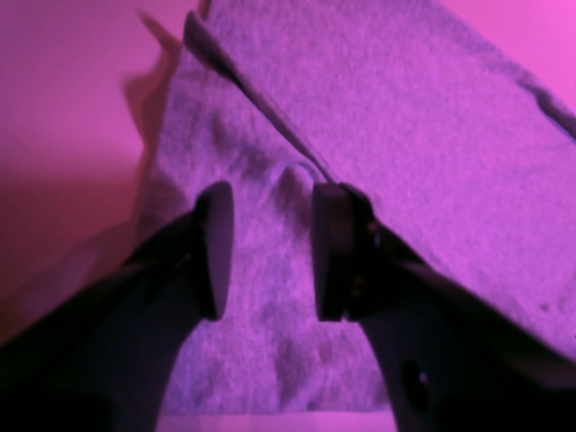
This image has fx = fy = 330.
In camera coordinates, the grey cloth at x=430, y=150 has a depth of 10 inches.
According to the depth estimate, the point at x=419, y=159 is 9 inches from the camera.
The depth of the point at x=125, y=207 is 6 inches.
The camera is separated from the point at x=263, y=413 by 6 inches.
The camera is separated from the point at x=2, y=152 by 5 inches.
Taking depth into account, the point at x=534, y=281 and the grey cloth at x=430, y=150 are 6 inches apart.
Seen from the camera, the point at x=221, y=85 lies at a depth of 7 inches.
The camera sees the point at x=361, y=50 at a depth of 9 inches.
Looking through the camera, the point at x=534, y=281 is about 11 inches away.
